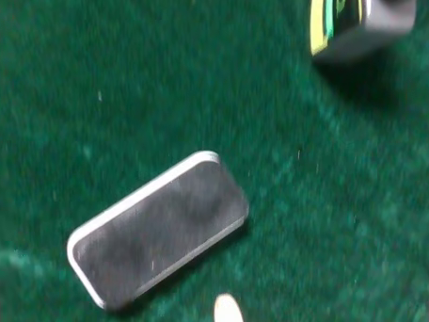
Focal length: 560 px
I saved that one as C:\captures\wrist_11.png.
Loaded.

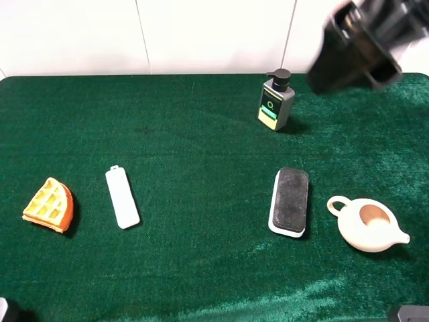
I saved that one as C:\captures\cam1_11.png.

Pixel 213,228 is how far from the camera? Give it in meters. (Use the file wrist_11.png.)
I'd estimate 0.408 metres.

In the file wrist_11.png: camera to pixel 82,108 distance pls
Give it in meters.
Roughly 0.418 metres.

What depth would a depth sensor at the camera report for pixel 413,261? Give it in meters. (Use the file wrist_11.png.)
Pixel 413,261 sits about 0.472 metres away.

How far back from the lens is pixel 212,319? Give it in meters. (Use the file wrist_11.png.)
I'd estimate 0.428 metres.

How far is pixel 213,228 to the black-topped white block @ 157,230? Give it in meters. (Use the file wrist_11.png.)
I'd say 0.040 metres.

